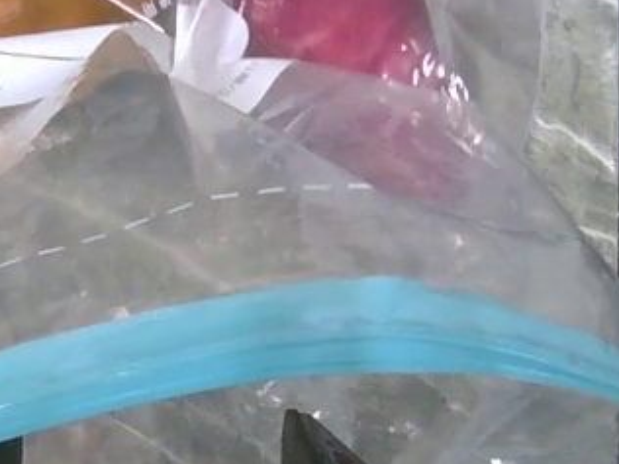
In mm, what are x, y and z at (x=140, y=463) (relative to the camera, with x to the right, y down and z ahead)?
(-46, 63, 223)

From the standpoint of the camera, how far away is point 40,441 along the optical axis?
22.7 cm

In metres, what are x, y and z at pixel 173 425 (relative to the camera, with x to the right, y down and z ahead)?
(-0.038, 0.053, 0.227)

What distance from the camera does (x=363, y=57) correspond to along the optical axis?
9.39 inches

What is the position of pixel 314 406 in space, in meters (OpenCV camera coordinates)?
(0.001, 0.047, 0.228)

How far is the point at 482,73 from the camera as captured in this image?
0.863 ft

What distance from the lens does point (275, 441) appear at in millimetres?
224

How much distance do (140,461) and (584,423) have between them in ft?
0.38

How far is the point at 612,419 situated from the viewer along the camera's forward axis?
224 mm

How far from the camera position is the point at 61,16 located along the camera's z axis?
21.9 centimetres

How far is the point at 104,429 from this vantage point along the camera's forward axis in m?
0.23

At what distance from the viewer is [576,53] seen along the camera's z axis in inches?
10.41

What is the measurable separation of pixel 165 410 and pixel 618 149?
145mm

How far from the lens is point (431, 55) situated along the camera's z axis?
0.25 meters
